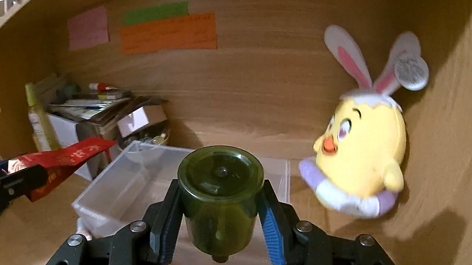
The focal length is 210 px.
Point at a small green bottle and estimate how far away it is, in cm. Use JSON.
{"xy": [219, 179], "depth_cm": 10.5}
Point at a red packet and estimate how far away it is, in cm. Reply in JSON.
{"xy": [61, 162], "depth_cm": 16.4}
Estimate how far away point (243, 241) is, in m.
0.111
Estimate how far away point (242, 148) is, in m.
0.433
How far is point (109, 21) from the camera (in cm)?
36.9
